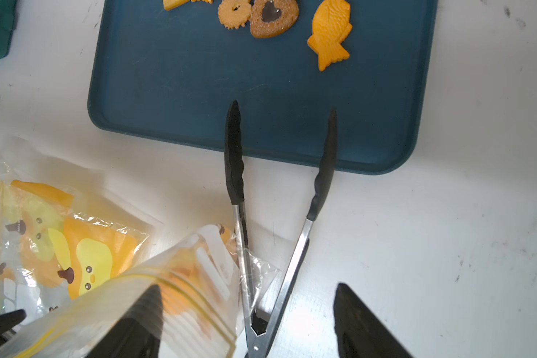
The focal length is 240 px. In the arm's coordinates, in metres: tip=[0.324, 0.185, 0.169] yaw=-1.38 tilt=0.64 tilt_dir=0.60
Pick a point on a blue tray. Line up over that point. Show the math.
Blue tray: at (192, 80)
Where the gripper would land: (288, 234)
Error right in the picture ≈ -0.109 m
Error up in the picture ≈ 0.160 m
Picture right, in the arm's axes = (cos(yaw), sin(yaw)) = (cos(-1.38), sin(-1.38)) = (0.190, -0.982)
Picture up, in the arm's axes = (-sin(yaw), cos(yaw)) = (0.982, 0.190)
Move = error right × picture right + error up × picture up = -0.109 × (0.190, -0.982) + 0.160 × (0.982, 0.190) = (0.136, 0.137) m
Goal = tip + move = (0.324, 0.185) + (0.136, 0.137) = (0.460, 0.322) m
Distance to move = √(0.136² + 0.137²) = 0.193 m
Already lined up (within 0.02 m)? 0.193 ≥ 0.02, so no
